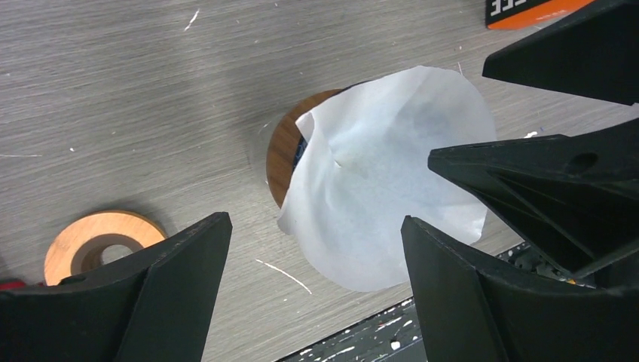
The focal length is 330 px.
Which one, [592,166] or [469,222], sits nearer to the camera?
[592,166]

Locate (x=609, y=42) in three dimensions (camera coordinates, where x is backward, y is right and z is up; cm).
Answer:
(-14.2, 12.8, 6.2)

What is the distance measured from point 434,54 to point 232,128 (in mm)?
255

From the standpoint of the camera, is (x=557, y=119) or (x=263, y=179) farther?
(x=557, y=119)

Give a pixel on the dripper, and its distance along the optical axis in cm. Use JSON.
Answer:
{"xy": [282, 154], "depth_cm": 20.1}

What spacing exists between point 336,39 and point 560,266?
298mm

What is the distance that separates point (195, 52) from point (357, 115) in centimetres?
23.8

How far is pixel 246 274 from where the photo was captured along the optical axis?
1.159 feet

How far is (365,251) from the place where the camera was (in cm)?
14.7

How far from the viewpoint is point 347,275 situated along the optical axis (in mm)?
146

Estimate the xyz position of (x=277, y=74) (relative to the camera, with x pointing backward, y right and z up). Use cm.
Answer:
(-33.5, -4.3, 11.2)

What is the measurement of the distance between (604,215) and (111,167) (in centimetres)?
34.8

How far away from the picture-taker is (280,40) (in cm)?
33.1

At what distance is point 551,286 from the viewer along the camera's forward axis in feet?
0.222

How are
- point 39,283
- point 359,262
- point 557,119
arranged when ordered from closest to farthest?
point 359,262, point 39,283, point 557,119

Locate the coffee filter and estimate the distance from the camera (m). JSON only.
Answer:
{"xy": [384, 188], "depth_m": 0.150}

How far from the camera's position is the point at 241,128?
1.085 ft

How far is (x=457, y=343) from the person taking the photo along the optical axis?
0.296 ft

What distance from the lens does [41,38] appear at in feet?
0.885
